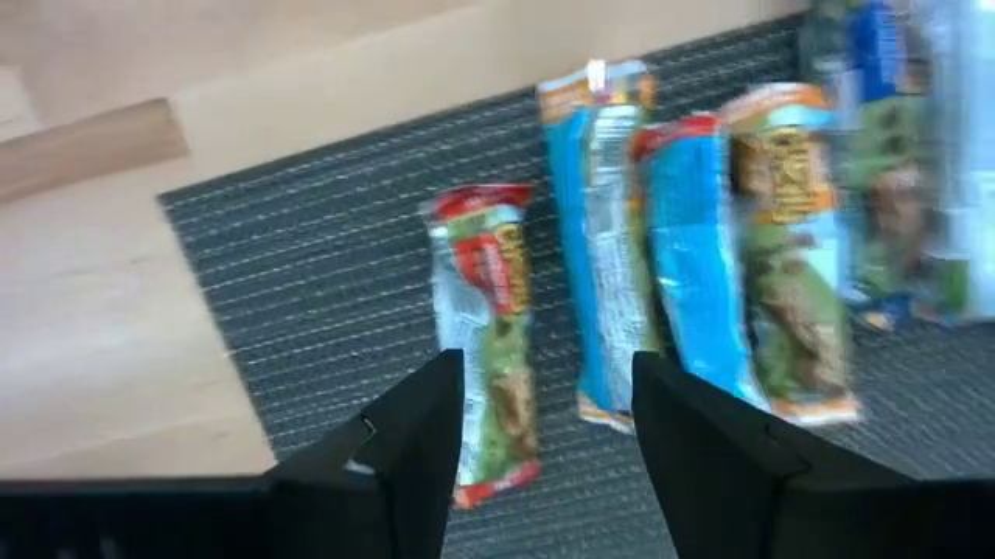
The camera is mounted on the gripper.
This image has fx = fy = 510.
- the red-ended bar at (485, 336) horizontal side vs hand: Left.
- the blue bar at (599, 247) lateral displacement from the jaws: Right by 2.3 centimetres.
- fingertip approach distance the red-ended bar at (485, 336): 7.6 centimetres.
